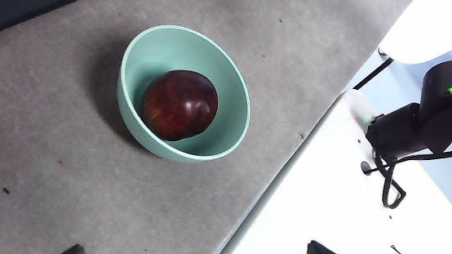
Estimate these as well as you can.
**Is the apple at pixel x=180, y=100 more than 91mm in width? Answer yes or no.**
No

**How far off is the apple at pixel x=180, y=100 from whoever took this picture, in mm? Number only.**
294

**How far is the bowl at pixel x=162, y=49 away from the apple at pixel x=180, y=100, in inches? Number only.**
3

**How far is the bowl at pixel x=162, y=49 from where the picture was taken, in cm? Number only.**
34

